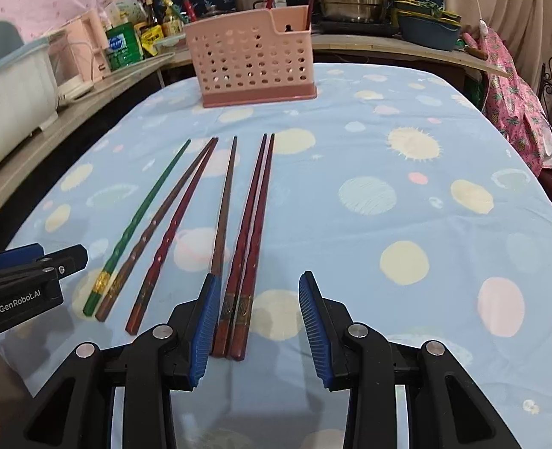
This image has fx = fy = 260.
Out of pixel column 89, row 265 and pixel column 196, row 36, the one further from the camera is pixel column 196, row 36.
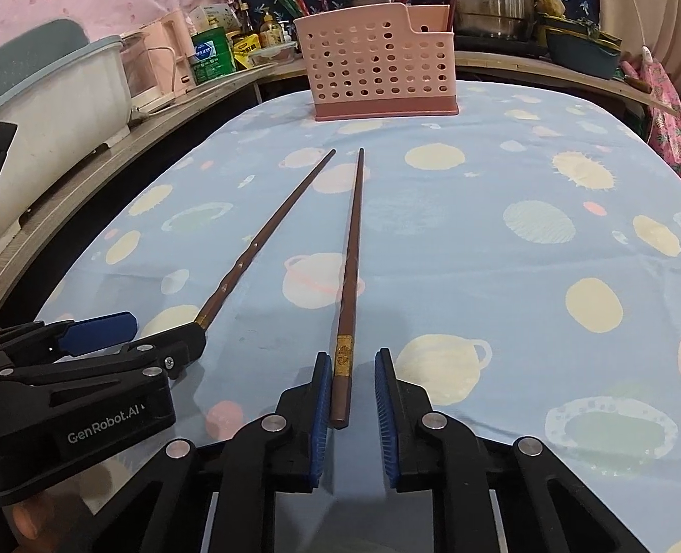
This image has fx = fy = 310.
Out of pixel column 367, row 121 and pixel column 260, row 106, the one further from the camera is pixel column 260, row 106.
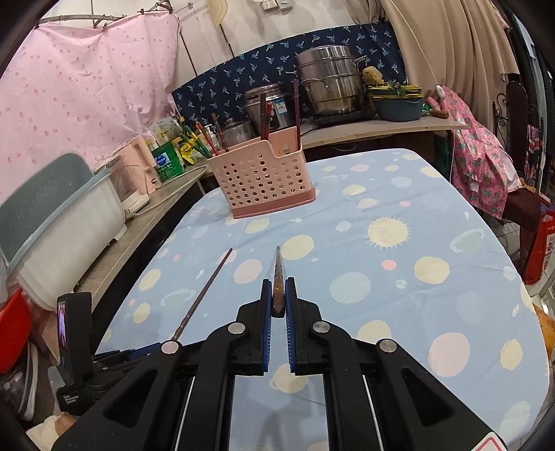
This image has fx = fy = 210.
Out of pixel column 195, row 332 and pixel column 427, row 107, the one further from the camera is pixel column 427, row 107.
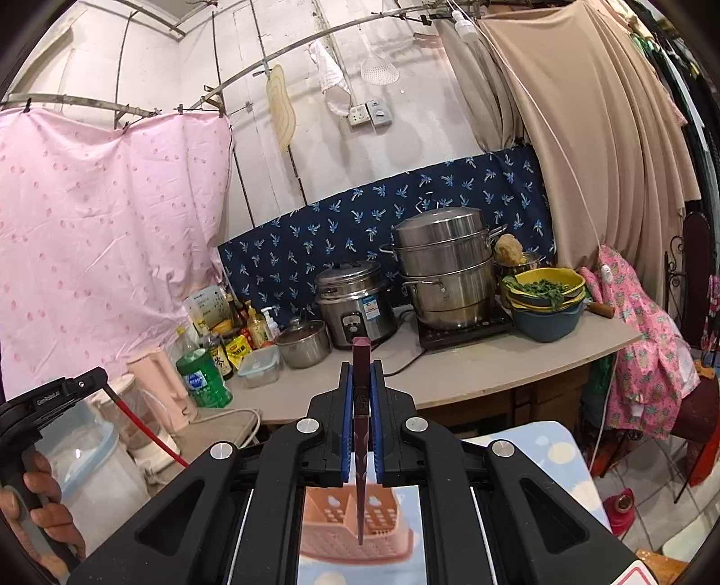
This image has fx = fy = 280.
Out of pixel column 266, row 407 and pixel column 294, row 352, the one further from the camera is pixel column 294, row 352.
